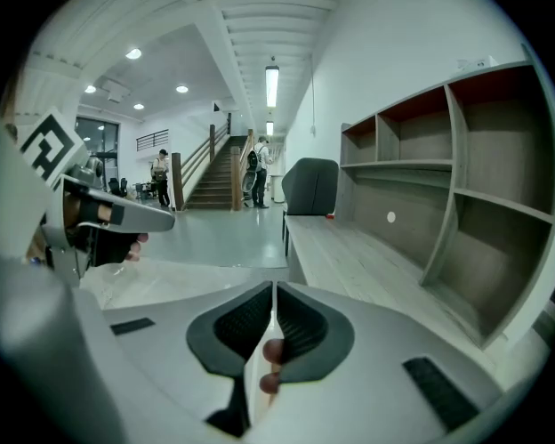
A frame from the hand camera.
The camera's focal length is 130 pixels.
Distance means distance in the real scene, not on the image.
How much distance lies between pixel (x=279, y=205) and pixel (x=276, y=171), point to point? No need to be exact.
1.2 m.
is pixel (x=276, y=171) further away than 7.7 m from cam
Nope.
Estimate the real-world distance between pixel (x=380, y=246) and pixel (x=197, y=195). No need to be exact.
3.5 m.
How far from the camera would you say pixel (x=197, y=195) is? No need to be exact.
3.0 m.
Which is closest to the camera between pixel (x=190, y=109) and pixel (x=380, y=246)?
Pixel (x=380, y=246).
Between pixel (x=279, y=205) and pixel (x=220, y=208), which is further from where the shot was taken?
Pixel (x=279, y=205).
